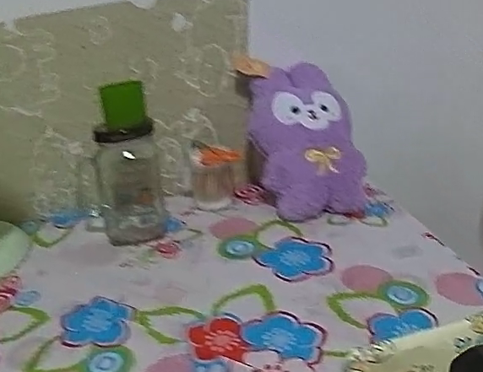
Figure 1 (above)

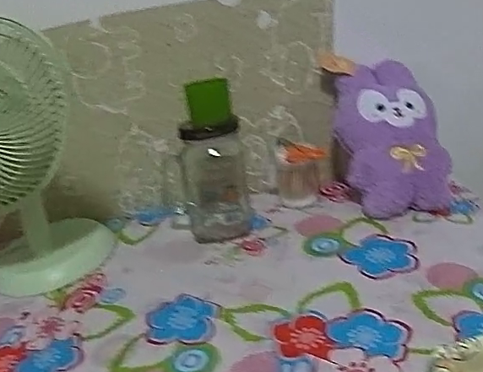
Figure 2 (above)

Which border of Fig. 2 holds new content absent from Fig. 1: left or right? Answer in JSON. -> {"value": "left"}
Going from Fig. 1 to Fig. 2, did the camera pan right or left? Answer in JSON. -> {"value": "left"}
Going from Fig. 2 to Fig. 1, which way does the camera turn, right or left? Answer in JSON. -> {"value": "right"}
